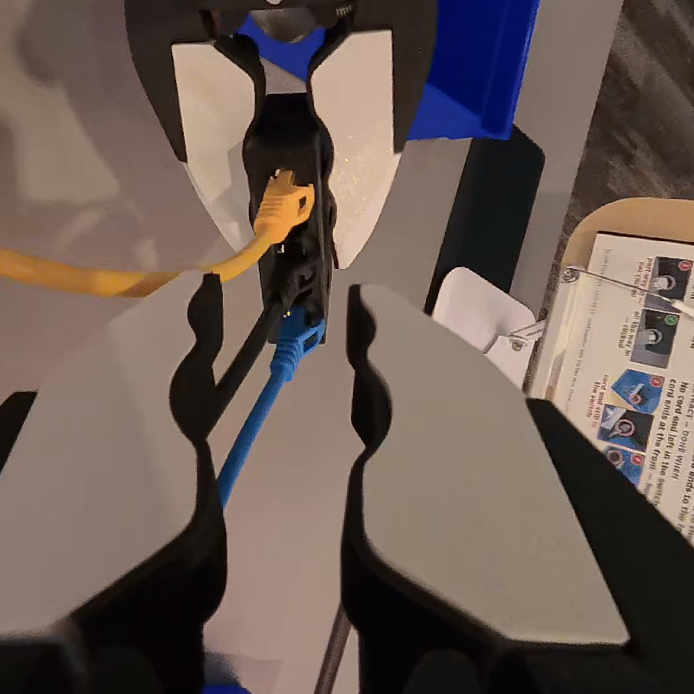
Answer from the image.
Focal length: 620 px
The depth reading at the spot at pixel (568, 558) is 3 inches.
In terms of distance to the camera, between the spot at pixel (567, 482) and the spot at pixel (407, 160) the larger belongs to the spot at pixel (407, 160).
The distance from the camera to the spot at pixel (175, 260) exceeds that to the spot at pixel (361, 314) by 12 inches.
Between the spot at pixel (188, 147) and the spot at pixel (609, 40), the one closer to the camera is the spot at pixel (188, 147).
